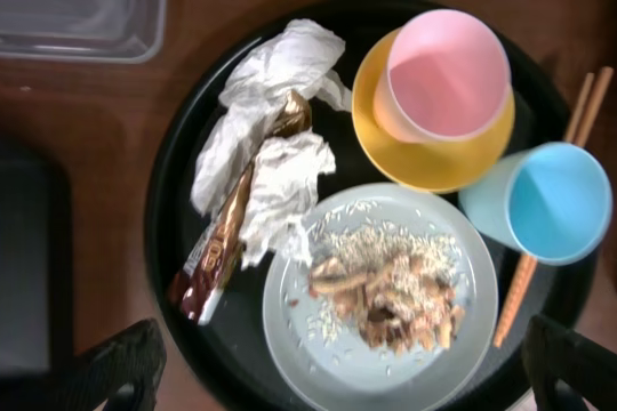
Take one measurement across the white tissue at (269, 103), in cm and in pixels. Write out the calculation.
True size ≈ 13.4 cm
Opposite edges: (197, 160), (344, 46)
Size in the image = √((344 − 197)² + (160 − 46)²) = 186 px
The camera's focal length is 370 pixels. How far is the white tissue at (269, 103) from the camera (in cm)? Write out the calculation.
Distance = focal length × true size ÷ size in the image = 370 × 13.4 ÷ 186 = 26.7 cm
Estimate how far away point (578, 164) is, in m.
0.242
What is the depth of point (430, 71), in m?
0.228
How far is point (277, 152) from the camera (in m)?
0.248
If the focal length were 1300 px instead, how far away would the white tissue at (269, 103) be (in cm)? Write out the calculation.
Distance = focal length × true size ÷ size in the image = 1300 × 13.4 ÷ 186 = 93.7 cm
